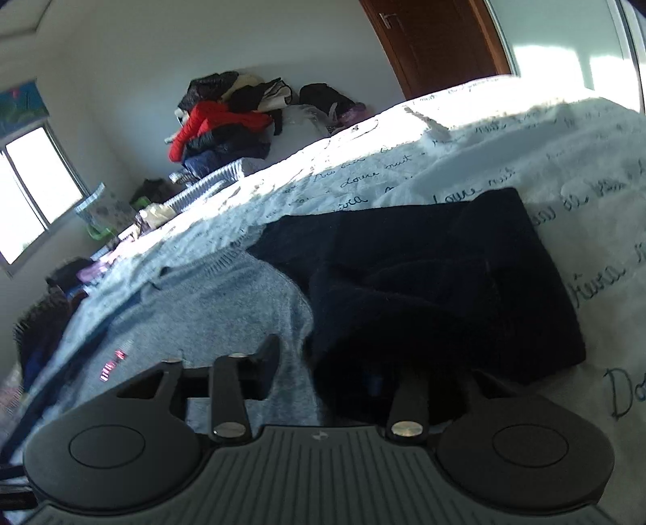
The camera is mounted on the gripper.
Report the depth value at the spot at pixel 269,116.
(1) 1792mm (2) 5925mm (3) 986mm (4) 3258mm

(1) 1792mm

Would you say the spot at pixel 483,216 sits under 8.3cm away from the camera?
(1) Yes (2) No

(2) No

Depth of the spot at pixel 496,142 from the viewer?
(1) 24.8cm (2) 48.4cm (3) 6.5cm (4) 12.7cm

(1) 24.8cm

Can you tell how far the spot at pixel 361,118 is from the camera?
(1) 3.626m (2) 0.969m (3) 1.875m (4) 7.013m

(3) 1.875m

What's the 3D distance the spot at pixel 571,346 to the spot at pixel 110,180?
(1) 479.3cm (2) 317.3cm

(2) 317.3cm

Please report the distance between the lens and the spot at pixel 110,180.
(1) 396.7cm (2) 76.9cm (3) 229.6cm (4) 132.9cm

(3) 229.6cm

